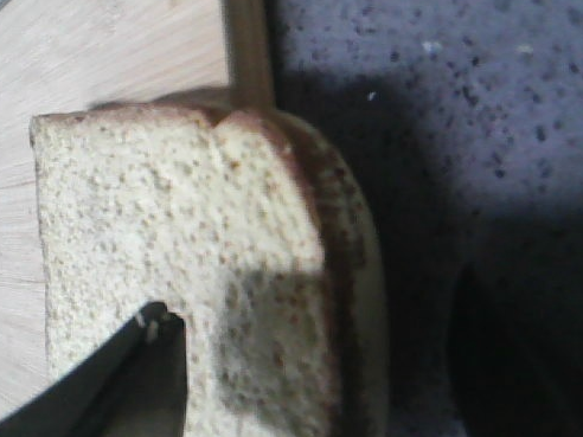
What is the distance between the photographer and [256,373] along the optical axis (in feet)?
0.421

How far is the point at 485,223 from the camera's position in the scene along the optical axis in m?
0.122

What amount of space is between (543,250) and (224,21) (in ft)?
0.318

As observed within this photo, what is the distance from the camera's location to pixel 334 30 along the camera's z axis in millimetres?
147

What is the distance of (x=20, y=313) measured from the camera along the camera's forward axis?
0.290 meters

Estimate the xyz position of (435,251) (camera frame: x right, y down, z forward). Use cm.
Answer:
(3.2, 0.7, 13.2)

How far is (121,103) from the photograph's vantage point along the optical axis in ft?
0.653

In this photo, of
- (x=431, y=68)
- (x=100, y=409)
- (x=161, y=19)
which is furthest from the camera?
(x=161, y=19)

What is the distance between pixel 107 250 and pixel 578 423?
137 mm

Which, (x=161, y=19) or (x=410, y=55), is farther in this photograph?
(x=161, y=19)

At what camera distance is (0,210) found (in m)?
0.299

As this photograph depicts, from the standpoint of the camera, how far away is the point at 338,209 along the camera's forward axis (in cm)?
11.4

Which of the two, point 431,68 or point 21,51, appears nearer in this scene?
point 431,68

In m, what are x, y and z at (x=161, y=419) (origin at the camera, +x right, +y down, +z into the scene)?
(-0.022, 0.035, 0.104)

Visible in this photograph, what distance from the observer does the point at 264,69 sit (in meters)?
0.159

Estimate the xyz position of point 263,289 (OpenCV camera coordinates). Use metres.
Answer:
(-0.006, 0.015, 0.124)

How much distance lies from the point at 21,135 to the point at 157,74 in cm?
12.2

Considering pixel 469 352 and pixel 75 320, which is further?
pixel 75 320

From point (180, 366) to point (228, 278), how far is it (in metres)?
0.024

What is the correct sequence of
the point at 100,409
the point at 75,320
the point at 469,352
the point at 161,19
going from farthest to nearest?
the point at 75,320, the point at 161,19, the point at 469,352, the point at 100,409

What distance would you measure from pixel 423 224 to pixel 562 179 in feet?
0.107

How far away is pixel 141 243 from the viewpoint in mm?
159
